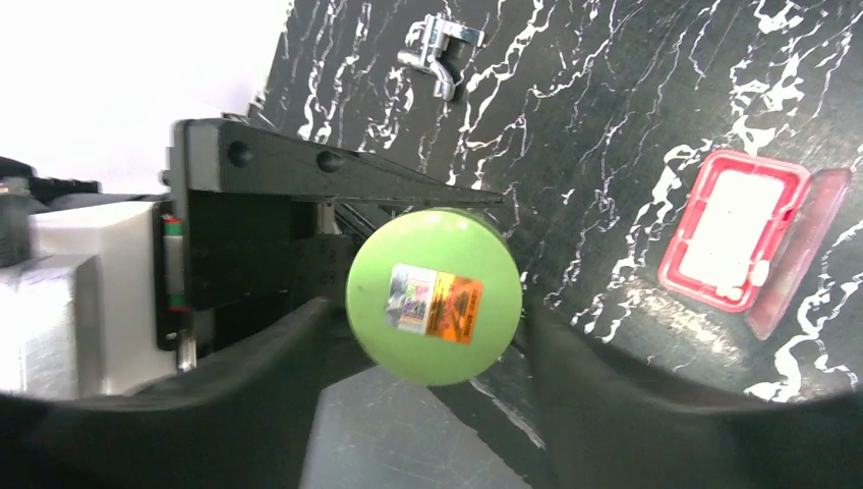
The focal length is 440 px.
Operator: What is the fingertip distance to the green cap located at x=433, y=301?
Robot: about 3cm
